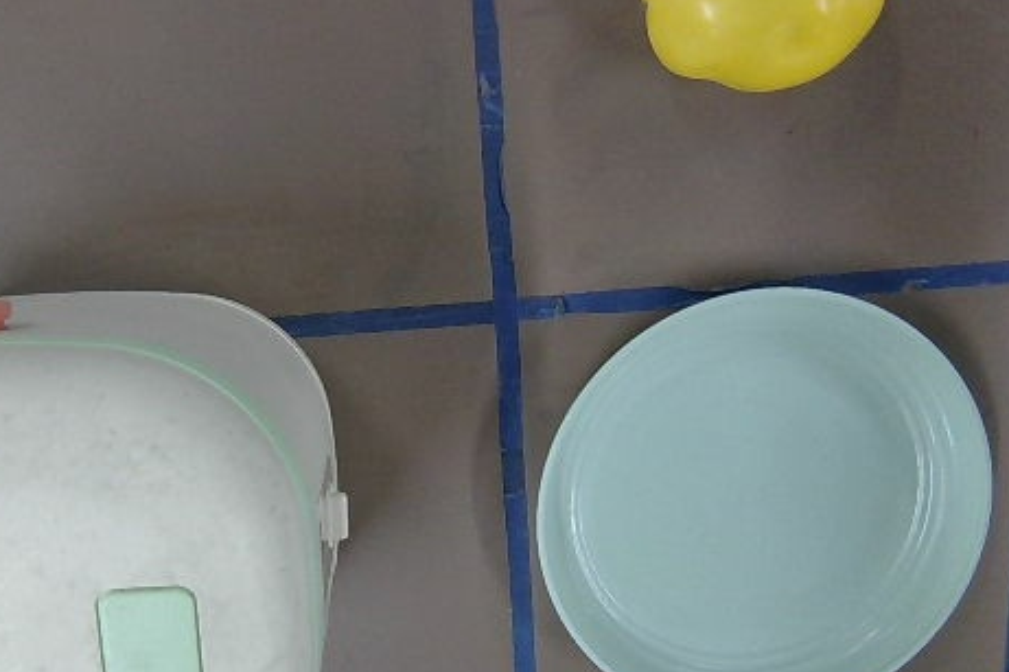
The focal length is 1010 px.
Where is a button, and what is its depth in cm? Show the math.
Position in the image: (156, 659)
Edges: (103, 669), (199, 661)
Span in the image = sqrt((199 - 103)^2 + (669 - 661)^2) = 96 px
Actual span ≈ 2.6 cm
Distance = focal length * actual span / span in the image = 1010 * 2.6 / 96 = 27.4 cm
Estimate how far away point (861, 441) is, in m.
0.455
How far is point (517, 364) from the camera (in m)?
0.447
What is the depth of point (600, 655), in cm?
45.8
